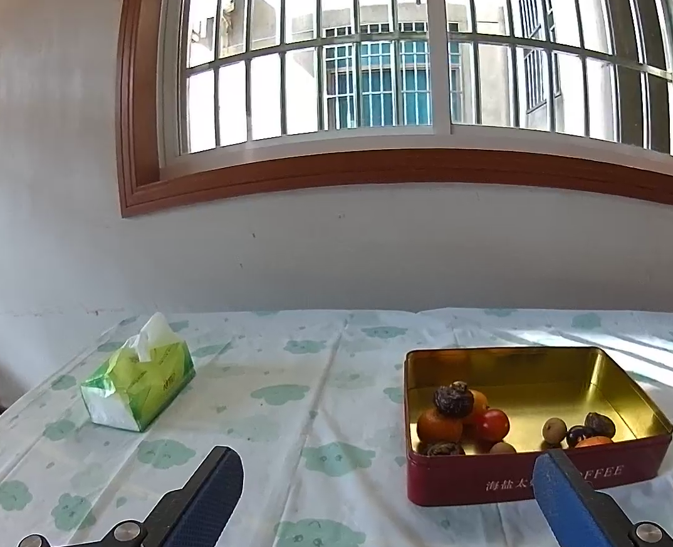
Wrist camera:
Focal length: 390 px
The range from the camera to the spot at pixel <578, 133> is eighty-one centimetres.
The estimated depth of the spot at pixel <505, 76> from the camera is eighty-two centimetres.
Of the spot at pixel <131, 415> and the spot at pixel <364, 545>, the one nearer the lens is the spot at pixel <364, 545>.
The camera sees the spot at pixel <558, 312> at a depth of fifty-eight centimetres.
